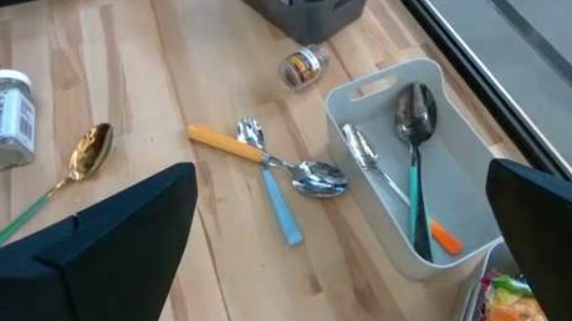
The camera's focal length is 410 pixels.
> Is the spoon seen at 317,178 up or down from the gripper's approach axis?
down
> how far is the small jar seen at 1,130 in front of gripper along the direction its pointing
roughly 280 mm
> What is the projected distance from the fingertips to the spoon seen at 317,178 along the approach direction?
roughly 272 mm
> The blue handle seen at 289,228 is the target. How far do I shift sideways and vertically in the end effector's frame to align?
36 mm left, 186 mm down
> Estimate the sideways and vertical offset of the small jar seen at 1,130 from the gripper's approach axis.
329 mm left, 103 mm down
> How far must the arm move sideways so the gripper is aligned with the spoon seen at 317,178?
8 mm left
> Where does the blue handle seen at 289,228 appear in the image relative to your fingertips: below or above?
below
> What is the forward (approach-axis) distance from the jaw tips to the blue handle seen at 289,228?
roughly 233 mm
